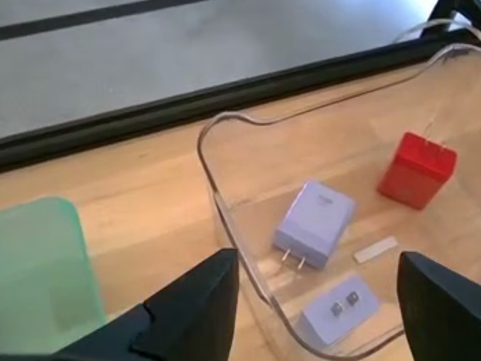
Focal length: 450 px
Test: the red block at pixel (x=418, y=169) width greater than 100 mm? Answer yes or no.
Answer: No
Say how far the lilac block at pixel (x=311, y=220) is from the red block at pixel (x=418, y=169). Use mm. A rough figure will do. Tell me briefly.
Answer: Roughly 94 mm.
